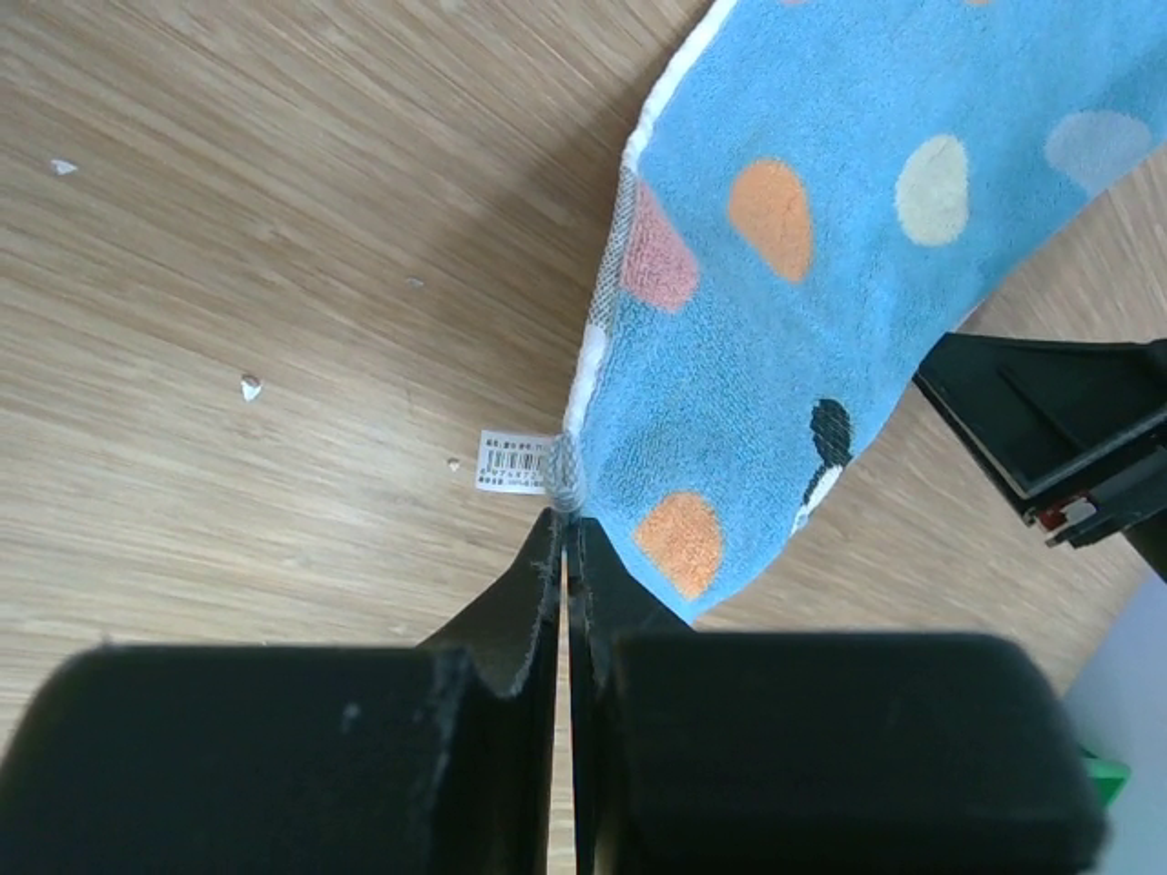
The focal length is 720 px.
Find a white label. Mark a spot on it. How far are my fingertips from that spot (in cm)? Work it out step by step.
Where the fingertips would meet: at (569, 529), depth: about 14.9 cm
White label: at (513, 460), depth: about 23.7 cm
Ahead = object depth - fingertip depth = 23.7 - 14.9 = 8.8 cm
Right of the fingertips: about -2.0 cm
Down from the fingertips: about -1.2 cm
Distance = sqrt(ahead^2 + right^2 + down^2) = sqrt(8.8^2 + (-2.0)^2 + (-1.2)^2) = 9.1 cm
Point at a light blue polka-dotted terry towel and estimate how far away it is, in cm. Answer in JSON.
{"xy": [845, 164], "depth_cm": 26.0}
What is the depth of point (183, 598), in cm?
20.1
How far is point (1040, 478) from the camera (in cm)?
25.1
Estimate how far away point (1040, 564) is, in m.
0.510
